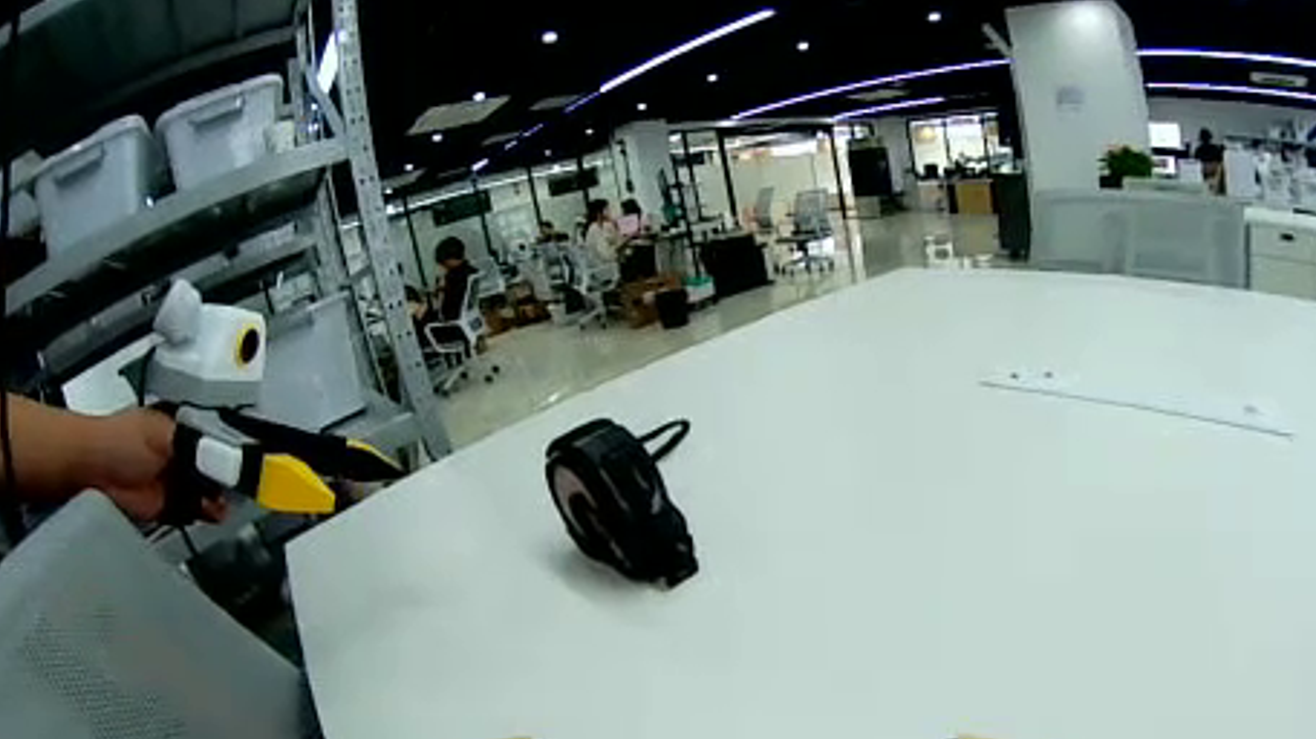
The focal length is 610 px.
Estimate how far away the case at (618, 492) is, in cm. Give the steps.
Real span ≈ 9.1 cm
Endpoints: (614, 421), (624, 577)
Apparent span = √((624 - 614)² + (577 - 421)²) = 156 px
Distance = focal length × real span / apparent span = 610 × 9.1 / 156 = 35.6 cm
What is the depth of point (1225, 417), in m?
0.382
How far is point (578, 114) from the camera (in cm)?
514.9
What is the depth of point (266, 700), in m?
0.250
